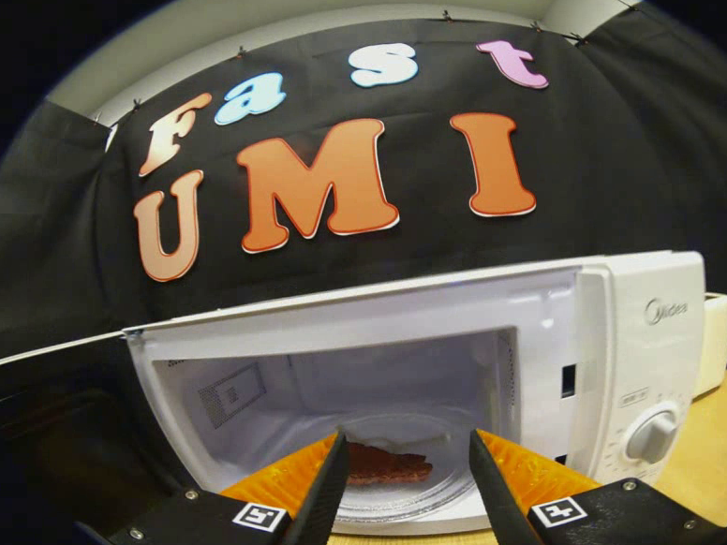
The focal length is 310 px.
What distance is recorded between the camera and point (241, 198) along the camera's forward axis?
0.629m

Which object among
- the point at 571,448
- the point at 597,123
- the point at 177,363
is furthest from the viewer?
the point at 597,123

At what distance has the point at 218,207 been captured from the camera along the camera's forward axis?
637 millimetres

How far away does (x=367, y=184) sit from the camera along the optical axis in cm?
59.2

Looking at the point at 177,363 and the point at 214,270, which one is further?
the point at 214,270

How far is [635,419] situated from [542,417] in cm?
6.1

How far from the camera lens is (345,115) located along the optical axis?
0.605 m

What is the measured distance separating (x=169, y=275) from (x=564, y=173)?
1006 mm

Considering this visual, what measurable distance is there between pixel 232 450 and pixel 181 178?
74.0 cm

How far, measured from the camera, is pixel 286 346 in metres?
0.163

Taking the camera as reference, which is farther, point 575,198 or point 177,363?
point 575,198

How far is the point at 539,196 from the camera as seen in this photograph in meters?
0.542

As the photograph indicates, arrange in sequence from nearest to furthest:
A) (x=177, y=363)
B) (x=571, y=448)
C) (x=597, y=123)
(x=571, y=448) < (x=177, y=363) < (x=597, y=123)

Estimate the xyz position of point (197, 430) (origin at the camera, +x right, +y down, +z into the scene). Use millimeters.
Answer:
(-170, 162, 212)

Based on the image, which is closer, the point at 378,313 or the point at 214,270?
the point at 378,313

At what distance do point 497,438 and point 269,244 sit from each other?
0.595 m

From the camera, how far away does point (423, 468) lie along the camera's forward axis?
22.5 cm

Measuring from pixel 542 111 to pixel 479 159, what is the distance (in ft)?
0.903

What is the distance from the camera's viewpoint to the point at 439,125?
1.888ft

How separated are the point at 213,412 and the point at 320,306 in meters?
0.219

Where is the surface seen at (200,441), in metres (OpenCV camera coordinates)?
(-0.169, 0.175, 0.209)

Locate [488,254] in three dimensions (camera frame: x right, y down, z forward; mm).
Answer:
(249, -46, 556)

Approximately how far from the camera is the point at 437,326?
0.474 ft
